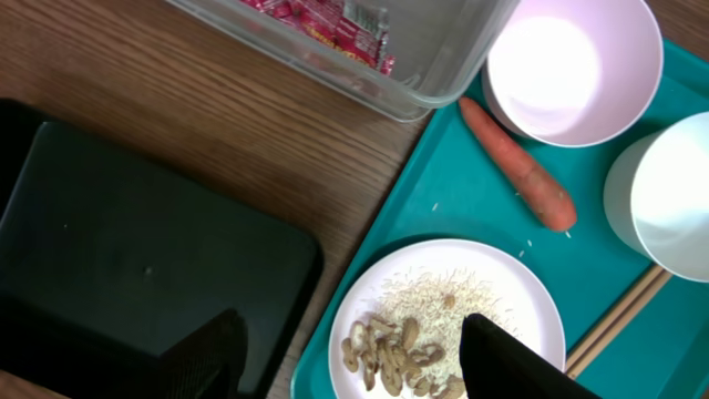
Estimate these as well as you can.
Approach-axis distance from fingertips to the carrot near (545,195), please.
17.2 cm
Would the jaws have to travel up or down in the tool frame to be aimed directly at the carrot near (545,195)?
down
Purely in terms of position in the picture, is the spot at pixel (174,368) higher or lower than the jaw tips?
lower
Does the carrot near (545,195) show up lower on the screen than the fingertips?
no
